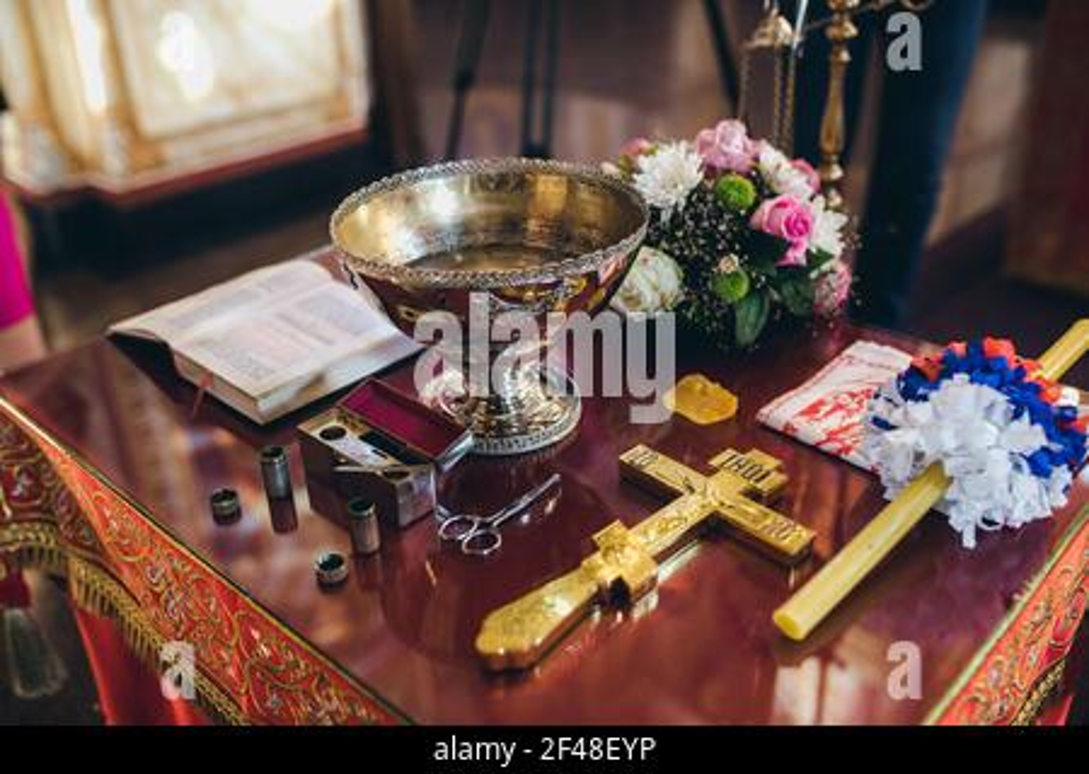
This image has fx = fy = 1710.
Q: How much does the small silver scissors at 490,526 measure along its longest side?
(1) 2 cm
(2) 3 cm
(3) 9 cm
(4) 5 cm
A: (3) 9 cm
Q: Estimate the actual length of the flower bouquet at 734,235.
(1) 22 cm
(2) 39 cm
(3) 69 cm
A: (1) 22 cm
Q: In this image, which is closer: the crucifix figure on cross at 647,547 or the open book at 274,337?
(1) the crucifix figure on cross
(2) the open book
A: (1) the crucifix figure on cross
Q: Along the viewing direction, how far away is the small silver scissors at 490,526?
(1) 267 cm
(2) 122 cm
A: (2) 122 cm
Q: The flower bouquet at 734,235 — depth?
(1) 140 cm
(2) 219 cm
A: (1) 140 cm
